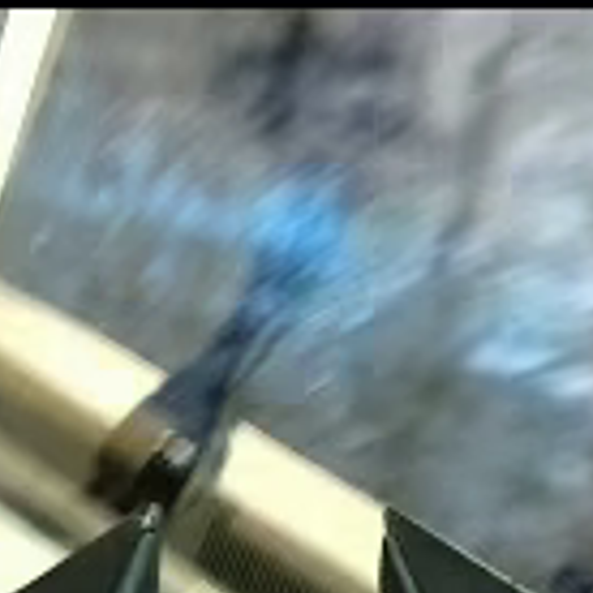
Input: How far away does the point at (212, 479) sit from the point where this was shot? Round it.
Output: 38 cm
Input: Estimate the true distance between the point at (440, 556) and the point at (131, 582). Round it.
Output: 4 cm
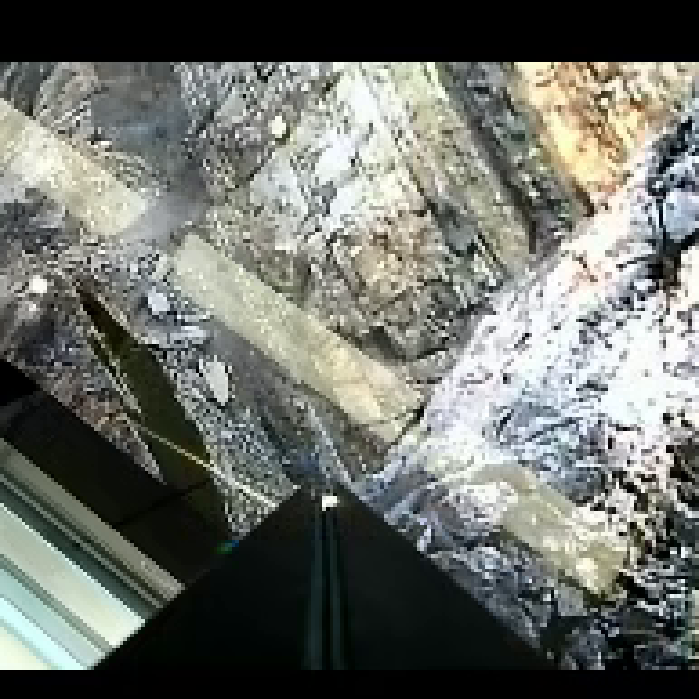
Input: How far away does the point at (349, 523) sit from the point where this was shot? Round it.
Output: 14 cm
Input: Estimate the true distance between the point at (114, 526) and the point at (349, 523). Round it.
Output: 30 cm
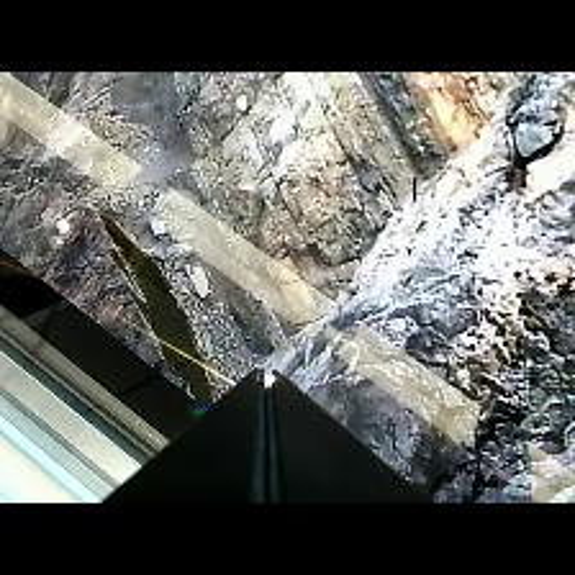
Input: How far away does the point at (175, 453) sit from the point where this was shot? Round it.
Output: 11 cm
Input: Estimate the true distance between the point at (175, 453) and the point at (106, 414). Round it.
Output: 33 cm
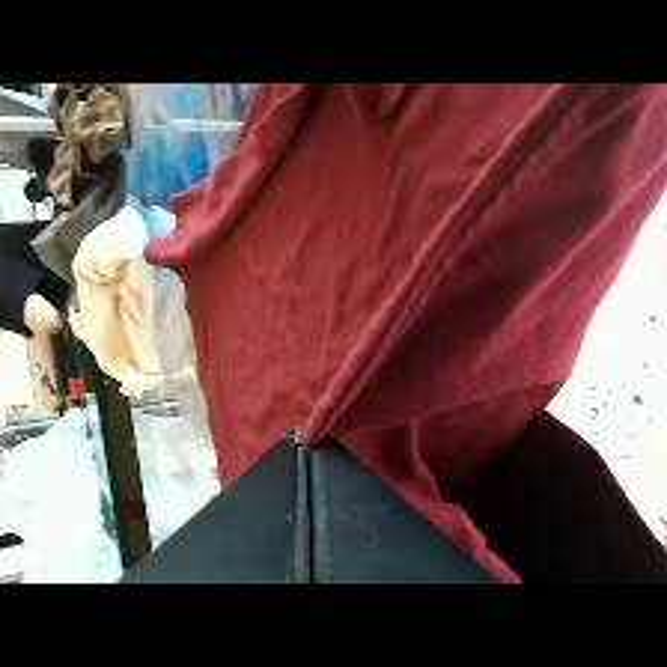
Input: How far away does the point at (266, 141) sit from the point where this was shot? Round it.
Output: 47 cm
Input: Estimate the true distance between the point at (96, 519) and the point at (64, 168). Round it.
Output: 80 cm
